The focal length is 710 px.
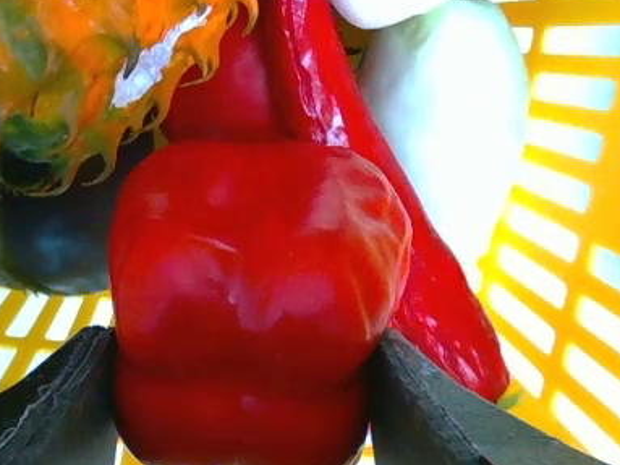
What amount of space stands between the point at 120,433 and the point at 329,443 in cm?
3.9

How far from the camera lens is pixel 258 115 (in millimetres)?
190

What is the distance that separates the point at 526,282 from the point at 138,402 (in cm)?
14.6

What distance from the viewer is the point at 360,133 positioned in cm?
18.7

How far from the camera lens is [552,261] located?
0.216 m

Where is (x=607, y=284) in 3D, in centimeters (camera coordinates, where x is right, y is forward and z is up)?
(8.0, 19.2, -1.4)

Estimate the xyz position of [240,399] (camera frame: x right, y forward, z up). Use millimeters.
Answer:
(-12, 122, -30)

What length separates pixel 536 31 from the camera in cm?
23.2

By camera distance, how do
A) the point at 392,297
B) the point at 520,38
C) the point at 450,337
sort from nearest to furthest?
1. the point at 392,297
2. the point at 450,337
3. the point at 520,38

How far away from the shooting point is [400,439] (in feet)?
0.364

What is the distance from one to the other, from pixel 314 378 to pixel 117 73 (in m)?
0.076

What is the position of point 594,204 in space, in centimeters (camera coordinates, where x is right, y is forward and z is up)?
(7.9, 20.0, 0.7)

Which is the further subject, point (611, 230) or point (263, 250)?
point (611, 230)

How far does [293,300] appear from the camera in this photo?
0.116 meters

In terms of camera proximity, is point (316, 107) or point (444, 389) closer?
point (444, 389)

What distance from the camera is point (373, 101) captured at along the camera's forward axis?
22.1 centimetres

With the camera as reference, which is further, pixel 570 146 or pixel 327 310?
pixel 570 146

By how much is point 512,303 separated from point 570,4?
0.310 ft

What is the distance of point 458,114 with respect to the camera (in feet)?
0.685

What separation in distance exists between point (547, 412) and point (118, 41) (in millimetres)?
159

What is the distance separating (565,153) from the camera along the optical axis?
8.43 inches

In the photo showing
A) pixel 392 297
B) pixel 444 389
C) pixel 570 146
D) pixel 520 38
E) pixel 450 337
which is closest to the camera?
pixel 444 389

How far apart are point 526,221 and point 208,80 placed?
0.376 ft
